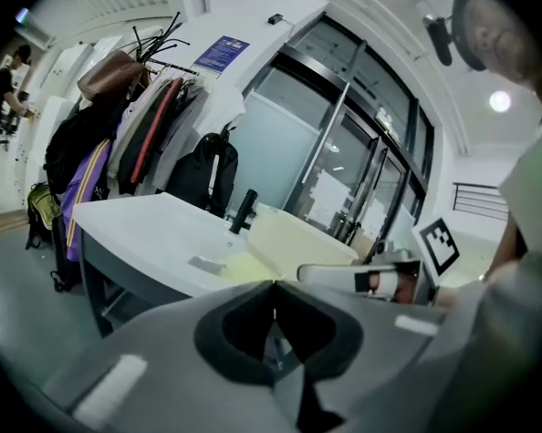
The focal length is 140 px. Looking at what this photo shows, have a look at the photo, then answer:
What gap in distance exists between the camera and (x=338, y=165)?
4.797ft

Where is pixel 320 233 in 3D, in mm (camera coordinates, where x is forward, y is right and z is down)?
(586, 219, 77)

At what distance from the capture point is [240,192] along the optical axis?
4.409 ft

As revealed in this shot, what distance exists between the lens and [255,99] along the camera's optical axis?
46.31 inches

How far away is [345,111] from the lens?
133.7 centimetres

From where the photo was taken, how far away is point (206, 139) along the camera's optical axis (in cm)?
62.5

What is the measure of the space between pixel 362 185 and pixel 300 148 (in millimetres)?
899

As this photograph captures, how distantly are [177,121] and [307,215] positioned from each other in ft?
4.620

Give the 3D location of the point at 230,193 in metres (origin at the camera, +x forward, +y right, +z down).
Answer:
(0.767, -0.234, -0.131)

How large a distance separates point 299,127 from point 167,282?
1.651m

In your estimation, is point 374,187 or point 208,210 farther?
point 374,187

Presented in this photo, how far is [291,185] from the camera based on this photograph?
4.698 feet

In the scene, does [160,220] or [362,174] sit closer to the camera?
[160,220]

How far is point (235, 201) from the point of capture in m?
1.351

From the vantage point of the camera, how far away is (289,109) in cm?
128.2

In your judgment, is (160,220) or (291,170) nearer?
(160,220)

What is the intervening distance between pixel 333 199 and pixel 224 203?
4.171 feet

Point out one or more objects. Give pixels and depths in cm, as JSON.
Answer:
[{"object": "white sink", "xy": [144, 227], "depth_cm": 27.6}]
